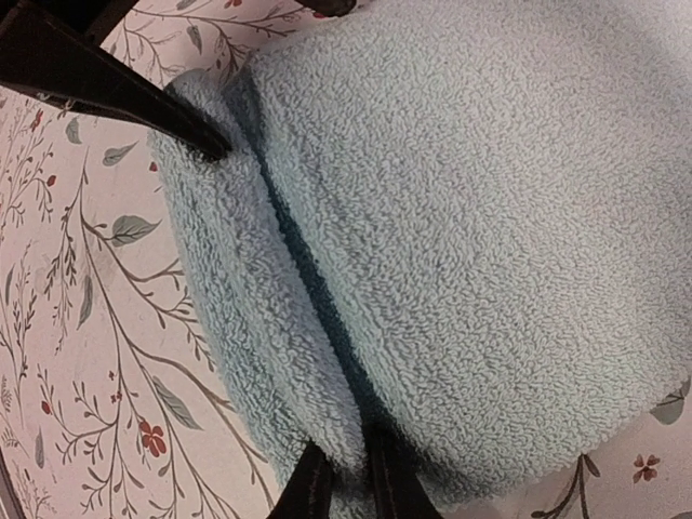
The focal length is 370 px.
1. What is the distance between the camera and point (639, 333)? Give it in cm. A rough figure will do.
7 cm.
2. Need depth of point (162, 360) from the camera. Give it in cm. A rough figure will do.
12 cm.
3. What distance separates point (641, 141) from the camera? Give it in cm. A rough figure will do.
8 cm.
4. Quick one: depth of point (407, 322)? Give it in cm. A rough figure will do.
9 cm.
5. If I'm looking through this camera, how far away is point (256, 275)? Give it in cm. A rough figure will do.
9 cm.
